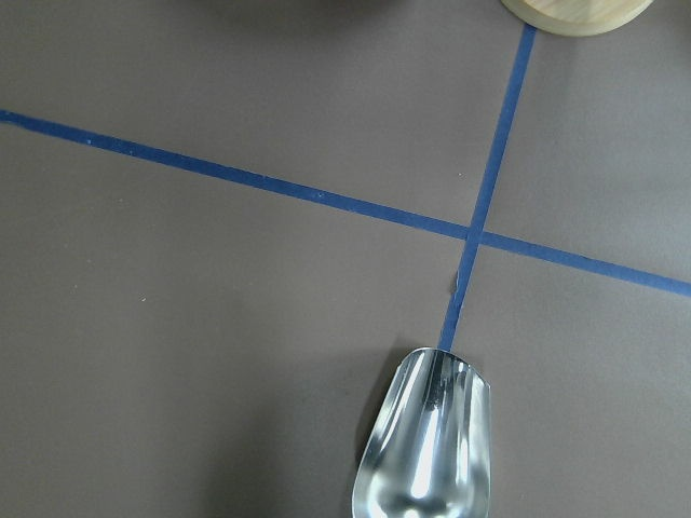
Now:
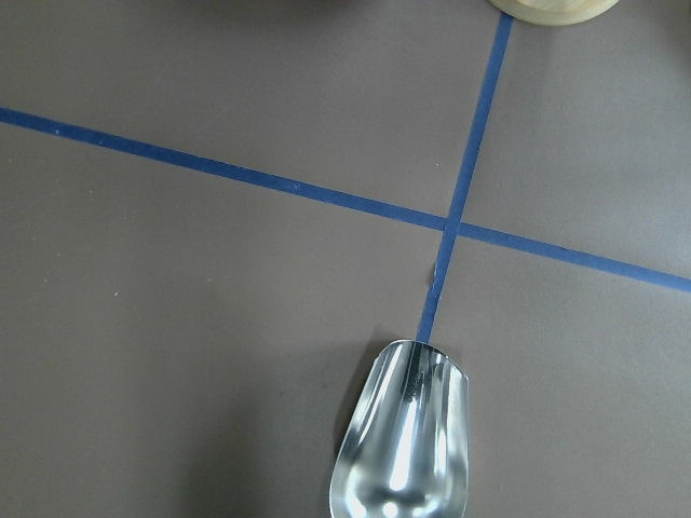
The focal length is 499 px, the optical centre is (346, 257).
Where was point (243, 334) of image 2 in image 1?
[267, 340]
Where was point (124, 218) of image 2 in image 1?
[152, 226]
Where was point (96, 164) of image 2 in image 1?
[126, 173]
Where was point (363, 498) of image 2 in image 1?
[384, 505]
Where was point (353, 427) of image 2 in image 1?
[375, 435]
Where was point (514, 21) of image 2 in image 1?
[538, 31]
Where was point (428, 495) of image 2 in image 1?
[449, 504]
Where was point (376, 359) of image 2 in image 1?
[398, 367]
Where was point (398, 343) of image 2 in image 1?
[421, 351]
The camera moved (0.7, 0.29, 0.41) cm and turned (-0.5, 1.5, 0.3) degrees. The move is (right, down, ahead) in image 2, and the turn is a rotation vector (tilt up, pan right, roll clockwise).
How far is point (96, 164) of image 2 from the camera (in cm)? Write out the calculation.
In image 1: (126, 173)
Lens distortion: small
With the camera's turn undone = (126, 173) rotated by (0.5, -1.5, -0.3) degrees = (109, 169)
Shift in x = 109 - 96 = 13 px
Pixels from centre = 109 - 346 = -237 px
Depth = (focal length × move right - pixels from centre × move ahead) / shift = (499 × 0.7 - (-237) × 0.41) / 13 = (349.3 - (-97.17)) / 13 = 446.47 / 13 = 34.3 cm
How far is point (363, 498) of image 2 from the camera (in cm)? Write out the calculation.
In image 1: (384, 505)
Lens distortion: small
With the camera's turn undone = (384, 505) rotated by (0.5, -1.5, -0.3) degrees = (372, 499)
Shift in x = 372 - 363 = 9 px, too small to triangulate
Estimated depth ≈ 34.6 cm
